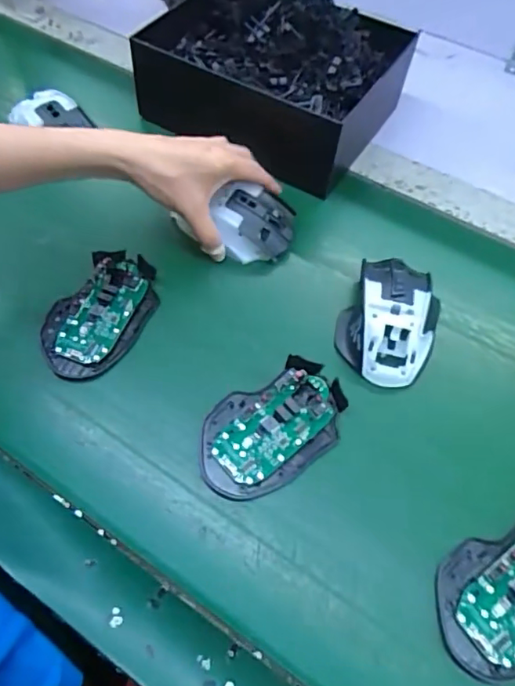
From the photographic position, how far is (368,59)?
1.632 ft

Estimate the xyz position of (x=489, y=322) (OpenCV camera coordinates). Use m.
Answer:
(0.195, -0.018, 0.454)

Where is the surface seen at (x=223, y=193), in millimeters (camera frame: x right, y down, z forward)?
(-30, -132, 461)

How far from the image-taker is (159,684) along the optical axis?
0.314 metres

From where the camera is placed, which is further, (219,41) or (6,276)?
(219,41)

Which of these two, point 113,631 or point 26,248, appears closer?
point 113,631

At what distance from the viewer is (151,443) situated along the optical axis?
0.460 metres

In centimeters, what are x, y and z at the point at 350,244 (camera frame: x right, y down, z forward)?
(8.5, -9.1, 48.7)

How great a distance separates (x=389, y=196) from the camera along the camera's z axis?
0.530m

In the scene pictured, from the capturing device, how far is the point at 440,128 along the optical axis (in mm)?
595

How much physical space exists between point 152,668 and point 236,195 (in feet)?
1.164

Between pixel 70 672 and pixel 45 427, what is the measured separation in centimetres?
19.6

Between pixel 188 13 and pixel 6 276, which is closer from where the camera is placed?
pixel 6 276

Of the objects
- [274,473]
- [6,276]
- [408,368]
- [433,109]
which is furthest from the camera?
[433,109]

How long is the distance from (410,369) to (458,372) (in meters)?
0.064

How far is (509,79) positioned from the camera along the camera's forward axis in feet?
2.103

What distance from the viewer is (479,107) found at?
61.9cm

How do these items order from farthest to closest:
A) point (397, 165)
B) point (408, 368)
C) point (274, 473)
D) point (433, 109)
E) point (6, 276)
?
1. point (433, 109)
2. point (397, 165)
3. point (6, 276)
4. point (408, 368)
5. point (274, 473)

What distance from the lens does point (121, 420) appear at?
0.460 meters

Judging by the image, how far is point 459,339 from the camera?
45.4 cm

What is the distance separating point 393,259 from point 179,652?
13.21 inches

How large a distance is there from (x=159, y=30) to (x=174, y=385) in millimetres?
361

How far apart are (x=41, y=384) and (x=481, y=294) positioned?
0.384 m
